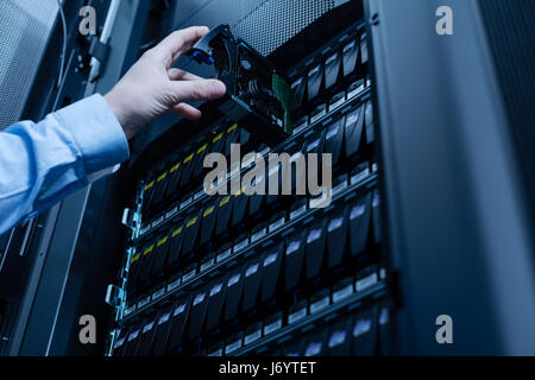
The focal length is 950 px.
Side to side, the width of the hard drive at pixel (247, 86) is about 9.4 cm.
